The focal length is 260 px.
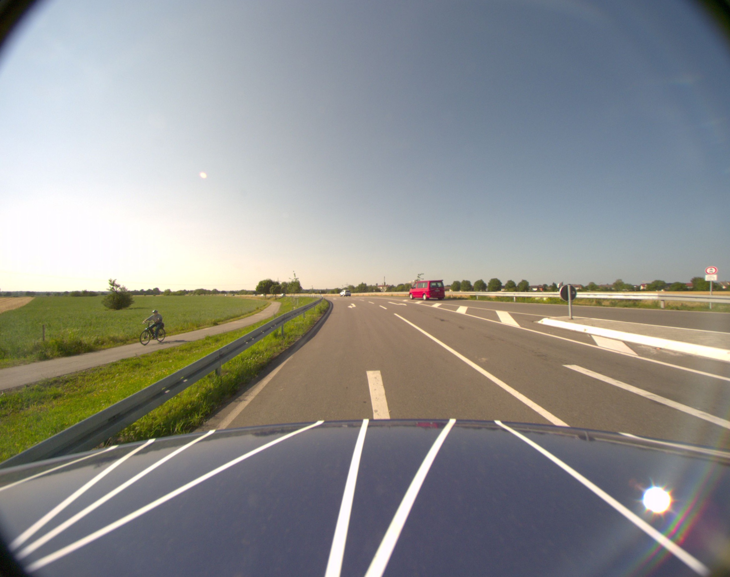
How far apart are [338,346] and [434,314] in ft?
25.8

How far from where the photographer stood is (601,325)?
27.2 feet

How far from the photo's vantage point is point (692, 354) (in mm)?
5152

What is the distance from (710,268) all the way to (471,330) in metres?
24.2

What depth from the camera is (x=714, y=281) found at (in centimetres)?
1892

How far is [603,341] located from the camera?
685 centimetres

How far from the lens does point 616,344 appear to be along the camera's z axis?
6.50m

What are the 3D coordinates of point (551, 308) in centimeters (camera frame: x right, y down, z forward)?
(1084, 100, 1499)

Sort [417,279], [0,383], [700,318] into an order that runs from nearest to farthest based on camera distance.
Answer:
[0,383] → [700,318] → [417,279]

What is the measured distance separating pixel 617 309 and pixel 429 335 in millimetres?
12307

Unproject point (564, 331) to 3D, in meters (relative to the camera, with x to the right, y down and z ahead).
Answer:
(6.46, 1.31, 8.35)

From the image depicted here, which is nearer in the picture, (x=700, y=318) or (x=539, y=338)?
(x=539, y=338)

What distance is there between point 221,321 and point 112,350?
14.9 metres

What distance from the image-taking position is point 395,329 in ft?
32.6

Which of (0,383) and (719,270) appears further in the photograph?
(719,270)

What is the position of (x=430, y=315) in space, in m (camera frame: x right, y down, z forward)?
(3.40, 1.29, 13.63)

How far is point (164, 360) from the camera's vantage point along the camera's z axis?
31.3ft

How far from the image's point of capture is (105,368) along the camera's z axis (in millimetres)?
7963

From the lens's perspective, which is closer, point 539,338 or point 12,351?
point 539,338

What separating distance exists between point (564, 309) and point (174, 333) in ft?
80.9

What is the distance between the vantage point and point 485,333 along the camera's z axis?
8.56 metres

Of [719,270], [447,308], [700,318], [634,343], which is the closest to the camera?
[634,343]

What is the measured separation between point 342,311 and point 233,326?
11222 mm
